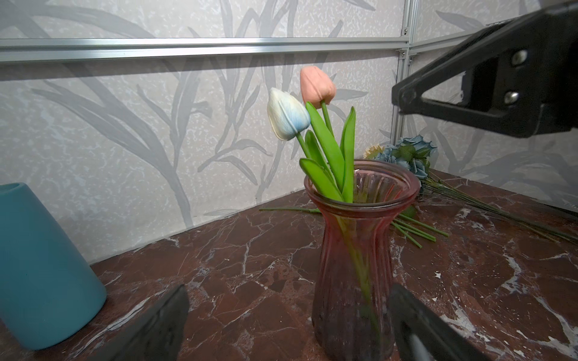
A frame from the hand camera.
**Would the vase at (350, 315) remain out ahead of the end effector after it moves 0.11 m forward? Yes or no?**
no

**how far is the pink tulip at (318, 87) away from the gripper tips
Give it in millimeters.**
167

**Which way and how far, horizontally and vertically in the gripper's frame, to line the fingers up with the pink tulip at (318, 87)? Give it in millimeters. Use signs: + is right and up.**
[29, 75]

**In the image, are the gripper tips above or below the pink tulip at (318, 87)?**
below

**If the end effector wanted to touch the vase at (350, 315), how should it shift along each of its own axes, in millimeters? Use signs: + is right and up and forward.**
[65, -124, 65]

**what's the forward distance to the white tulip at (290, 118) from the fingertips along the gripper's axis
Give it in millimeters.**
114

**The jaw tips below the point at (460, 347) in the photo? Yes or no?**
no

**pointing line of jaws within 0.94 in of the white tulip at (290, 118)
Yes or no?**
no

